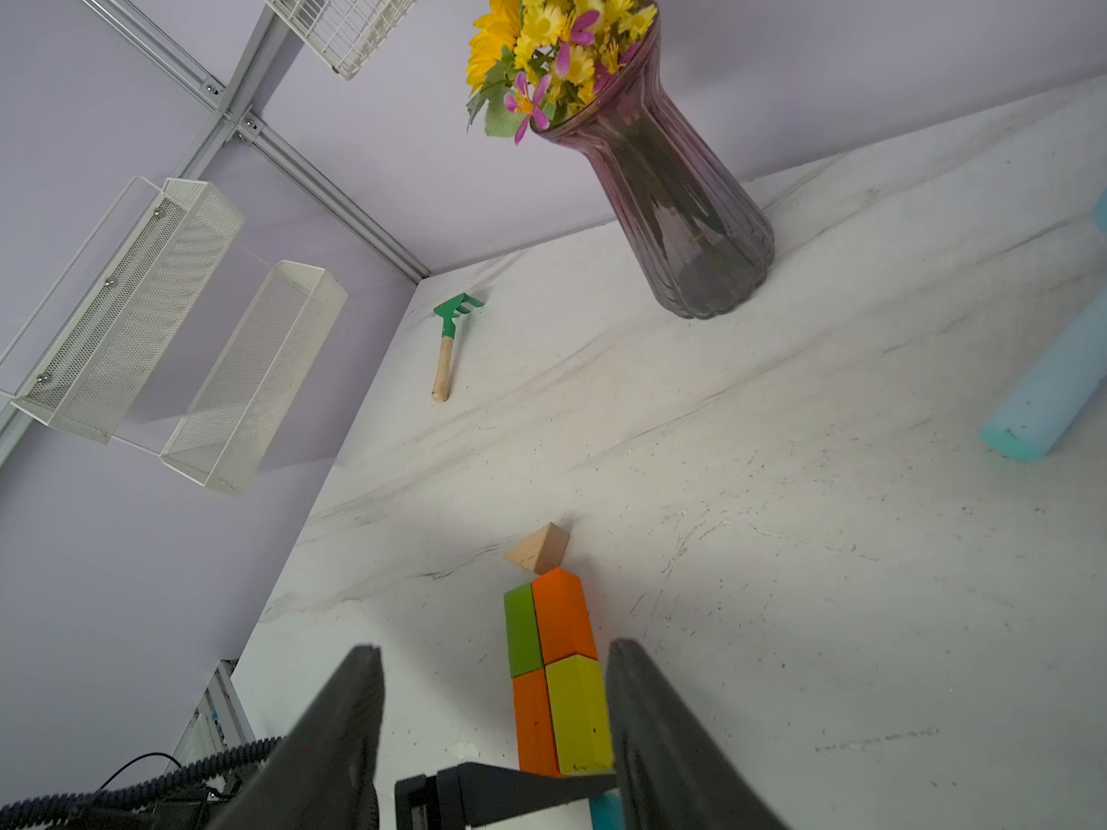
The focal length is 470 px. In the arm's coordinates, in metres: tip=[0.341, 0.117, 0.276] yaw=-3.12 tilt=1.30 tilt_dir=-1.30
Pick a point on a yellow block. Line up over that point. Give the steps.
Yellow block: at (577, 708)
Going straight down, the gripper lands at: (826, 789)
Gap right in the image ~ -0.124 m
Gap up in the image ~ 0.044 m
Image right, in the arm's axes = (cos(yaw), sin(yaw)) = (cos(-3.12), sin(-3.12)) = (-1.000, -0.022)
Image up, in the arm's axes = (-sin(yaw), cos(yaw)) = (0.022, -1.000)
Move = gap right * image right + gap up * image up = -0.124 * (-1.000, -0.022) + 0.044 * (0.022, -1.000) = (0.125, -0.041) m
Goal = tip + move = (0.341, 0.117) + (0.125, -0.041) = (0.466, 0.076) m
Length of the move = sqrt(0.125**2 + (-0.041)**2) = 0.132 m
Lined up before the move (within 0.02 m)? 0.132 >= 0.02, so no
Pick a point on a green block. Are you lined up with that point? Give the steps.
Green block: at (522, 630)
Going straight down, the gripper lands at: (826, 789)
Gap right in the image ~ -0.167 m
Gap up in the image ~ 0.099 m
Image right, in the arm's axes = (cos(yaw), sin(yaw)) = (cos(-3.12), sin(-3.12)) = (-1.000, -0.022)
Image up, in the arm's axes = (-sin(yaw), cos(yaw)) = (0.022, -1.000)
Move = gap right * image right + gap up * image up = -0.167 * (-1.000, -0.022) + 0.099 * (0.022, -1.000) = (0.169, -0.095) m
Goal = tip + move = (0.341, 0.117) + (0.169, -0.095) = (0.510, 0.022) m
Length of the move = sqrt(0.169**2 + (-0.095)**2) = 0.194 m
Lined up (within 0.02 m)? 0.194 >= 0.02, so no
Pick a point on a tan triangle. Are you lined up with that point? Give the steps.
Tan triangle: at (540, 549)
Going straight down, the gripper lands at: (826, 789)
Gap right in the image ~ -0.143 m
Gap up in the image ~ 0.153 m
Image right, in the arm's axes = (cos(yaw), sin(yaw)) = (cos(-3.12), sin(-3.12)) = (-1.000, -0.022)
Image up, in the arm's axes = (-sin(yaw), cos(yaw)) = (0.022, -1.000)
Move = gap right * image right + gap up * image up = -0.143 * (-1.000, -0.022) + 0.153 * (0.022, -1.000) = (0.146, -0.150) m
Goal = tip + move = (0.341, 0.117) + (0.146, -0.150) = (0.487, -0.033) m
Length of the move = sqrt(0.146**2 + (-0.150)**2) = 0.209 m
Lined up (within 0.02 m)? 0.209 >= 0.02, so no
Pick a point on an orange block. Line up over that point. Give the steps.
Orange block: at (561, 613)
Going straight down, the gripper lands at: (826, 789)
Gap right in the image ~ -0.129 m
Gap up in the image ~ 0.102 m
Image right, in the arm's axes = (cos(yaw), sin(yaw)) = (cos(-3.12), sin(-3.12)) = (-1.000, -0.022)
Image up, in the arm's axes = (-sin(yaw), cos(yaw)) = (0.022, -1.000)
Move = gap right * image right + gap up * image up = -0.129 * (-1.000, -0.022) + 0.102 * (0.022, -1.000) = (0.131, -0.099) m
Goal = tip + move = (0.341, 0.117) + (0.131, -0.099) = (0.472, 0.018) m
Length of the move = sqrt(0.131**2 + (-0.099)**2) = 0.164 m
Lined up before the move (within 0.02 m)? 0.164 >= 0.02, so no
